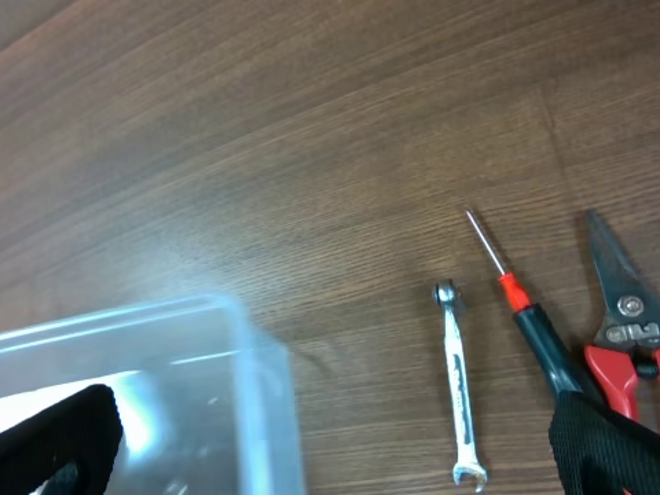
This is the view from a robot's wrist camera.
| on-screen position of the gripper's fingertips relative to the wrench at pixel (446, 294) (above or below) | Below. |
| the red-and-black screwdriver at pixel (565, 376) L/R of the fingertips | Right. |
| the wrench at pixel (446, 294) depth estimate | 26.2 cm. |
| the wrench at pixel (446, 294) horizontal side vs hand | Right. |
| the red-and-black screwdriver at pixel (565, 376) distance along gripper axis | 12.3 cm. |
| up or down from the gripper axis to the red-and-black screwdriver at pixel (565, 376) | Down. |
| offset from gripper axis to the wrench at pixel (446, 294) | 6.5 cm right, 6.4 cm down. |
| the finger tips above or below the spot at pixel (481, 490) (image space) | Above. |
